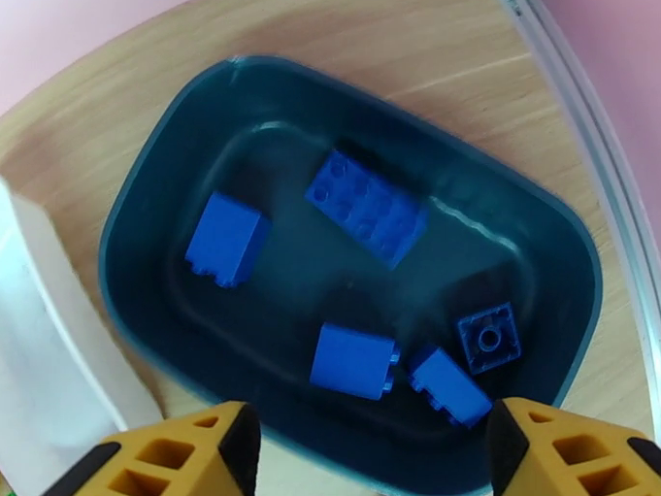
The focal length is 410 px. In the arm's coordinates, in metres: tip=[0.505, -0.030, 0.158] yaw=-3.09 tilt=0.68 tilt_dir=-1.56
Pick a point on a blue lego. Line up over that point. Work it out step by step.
Blue lego: at (353, 361)
Going straight down, the gripper lands at: (364, 363)
Gap right in the picture ≈ -0.005 m
Gap up in the picture ≈ 0.001 m
Picture right, in the arm's axes = (cos(yaw), sin(yaw)) = (cos(-3.09), sin(-3.09)) = (-0.999, -0.052)
Picture up, in the arm's axes = (-sin(yaw), cos(yaw)) = (0.052, -0.999)
Move = gap right × picture right + gap up × picture up = -0.005 × (-0.999, -0.052) + 0.001 × (0.052, -0.999) = (0.005, -0.001) m
Goal = tip + move = (0.505, -0.030) + (0.005, -0.001) = (0.510, -0.031) m
Length of the move = √(0.005² + (-0.001)²) = 0.005 m
Lined up to begin with (within 0.02 m)? 0.005 < 0.02, so yes
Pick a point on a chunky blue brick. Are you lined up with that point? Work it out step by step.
Chunky blue brick: at (375, 212)
Going straight down, the gripper lands at: (364, 363)
Gap right in the picture ≈ 0.007 m
Gap up in the picture ≈ 0.081 m
Picture right, in the arm's axes = (cos(yaw), sin(yaw)) = (cos(-3.09), sin(-3.09)) = (-0.999, -0.052)
Picture up, in the arm's axes = (-sin(yaw), cos(yaw)) = (0.052, -0.999)
Move = gap right × picture right + gap up × picture up = 0.007 × (-0.999, -0.052) + 0.081 × (0.052, -0.999) = (-0.003, -0.081) m
Goal = tip + move = (0.505, -0.030) + (-0.003, -0.081) = (0.502, -0.111) m
Length of the move = √((-0.003)² + (-0.081)²) = 0.081 m
Lined up (within 0.02 m)? 0.081 ≥ 0.02, so no
